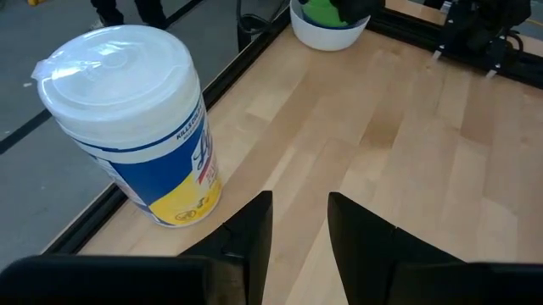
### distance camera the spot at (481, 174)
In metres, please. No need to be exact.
0.42m

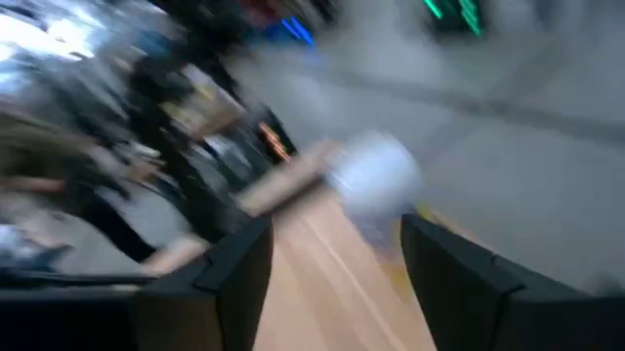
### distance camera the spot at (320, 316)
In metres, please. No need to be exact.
0.50m

